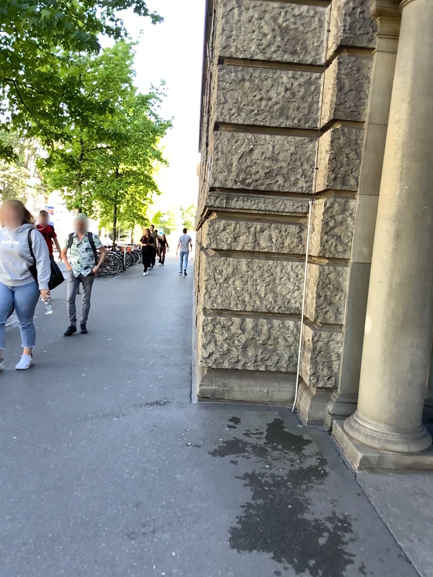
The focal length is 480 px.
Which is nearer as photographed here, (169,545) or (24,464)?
(169,545)

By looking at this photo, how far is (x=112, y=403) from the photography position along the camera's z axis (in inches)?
153

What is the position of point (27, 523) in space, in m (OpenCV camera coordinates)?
(-0.91, 1.13, 2.30)

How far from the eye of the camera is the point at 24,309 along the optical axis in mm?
4652

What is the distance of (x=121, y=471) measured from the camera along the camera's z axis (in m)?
2.84

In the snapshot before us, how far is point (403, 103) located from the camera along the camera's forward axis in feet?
9.90

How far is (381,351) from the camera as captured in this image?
3.15 metres

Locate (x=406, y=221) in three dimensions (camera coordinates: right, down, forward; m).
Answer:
(1.16, -0.40, 2.94)

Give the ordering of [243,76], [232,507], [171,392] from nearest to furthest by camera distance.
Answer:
1. [232,507]
2. [243,76]
3. [171,392]

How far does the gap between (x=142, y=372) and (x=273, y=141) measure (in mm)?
2516

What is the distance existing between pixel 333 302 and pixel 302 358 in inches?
22.8

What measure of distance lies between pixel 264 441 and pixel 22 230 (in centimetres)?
294

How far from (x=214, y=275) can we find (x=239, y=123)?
1.24 m

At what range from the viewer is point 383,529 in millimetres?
2426

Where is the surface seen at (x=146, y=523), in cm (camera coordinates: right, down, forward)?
(-35, 116, 236)

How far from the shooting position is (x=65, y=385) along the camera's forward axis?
424cm

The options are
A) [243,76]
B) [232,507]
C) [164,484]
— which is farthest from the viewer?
[243,76]

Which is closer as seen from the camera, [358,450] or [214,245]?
[358,450]

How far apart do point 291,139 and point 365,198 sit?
837mm

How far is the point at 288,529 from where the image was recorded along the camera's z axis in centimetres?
238

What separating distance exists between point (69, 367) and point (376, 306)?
10.0ft

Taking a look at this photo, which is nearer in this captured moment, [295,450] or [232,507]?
[232,507]

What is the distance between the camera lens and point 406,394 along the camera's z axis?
3.05 meters
